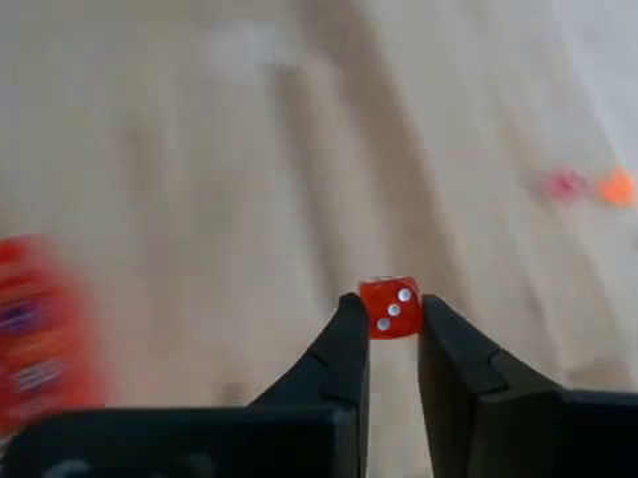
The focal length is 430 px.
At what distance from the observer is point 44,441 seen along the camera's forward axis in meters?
0.04

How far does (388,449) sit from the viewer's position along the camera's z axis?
23.8 cm

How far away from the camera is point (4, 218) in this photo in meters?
0.28

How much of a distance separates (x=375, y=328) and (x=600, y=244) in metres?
0.24

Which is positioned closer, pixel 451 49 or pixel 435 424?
pixel 435 424

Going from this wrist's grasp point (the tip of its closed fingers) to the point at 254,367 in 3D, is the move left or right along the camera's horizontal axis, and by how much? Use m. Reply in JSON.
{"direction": "left", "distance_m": 0.055}

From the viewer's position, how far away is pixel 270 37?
0.31 metres

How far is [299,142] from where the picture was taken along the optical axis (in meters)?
0.29

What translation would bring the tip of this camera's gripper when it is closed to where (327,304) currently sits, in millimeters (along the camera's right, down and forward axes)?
(-12, 21, 152)

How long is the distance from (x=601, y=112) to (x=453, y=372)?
0.30 m

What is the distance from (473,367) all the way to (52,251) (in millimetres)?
278

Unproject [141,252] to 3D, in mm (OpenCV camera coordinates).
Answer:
(-108, 9, 272)

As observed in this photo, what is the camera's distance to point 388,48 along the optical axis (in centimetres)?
30.6

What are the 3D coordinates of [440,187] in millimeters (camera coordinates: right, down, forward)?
(80, -33, 277)

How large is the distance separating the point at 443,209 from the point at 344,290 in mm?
82

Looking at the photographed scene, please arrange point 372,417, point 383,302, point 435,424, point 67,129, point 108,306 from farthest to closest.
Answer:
1. point 67,129
2. point 108,306
3. point 372,417
4. point 383,302
5. point 435,424

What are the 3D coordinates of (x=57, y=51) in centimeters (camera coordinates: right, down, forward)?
(-18.2, -13.2, 31.3)

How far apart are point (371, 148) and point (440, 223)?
68 mm

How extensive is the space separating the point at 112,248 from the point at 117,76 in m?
0.12

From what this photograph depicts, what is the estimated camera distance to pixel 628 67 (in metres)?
0.30

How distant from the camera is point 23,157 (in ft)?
0.95

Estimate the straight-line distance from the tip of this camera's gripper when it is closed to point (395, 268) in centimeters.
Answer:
15.9

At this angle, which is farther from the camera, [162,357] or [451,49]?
[451,49]

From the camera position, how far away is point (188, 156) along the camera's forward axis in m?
0.29

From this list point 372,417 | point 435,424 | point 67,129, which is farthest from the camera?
point 67,129

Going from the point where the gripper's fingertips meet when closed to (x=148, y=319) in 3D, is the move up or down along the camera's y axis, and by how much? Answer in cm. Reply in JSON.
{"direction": "down", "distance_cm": 2.9}
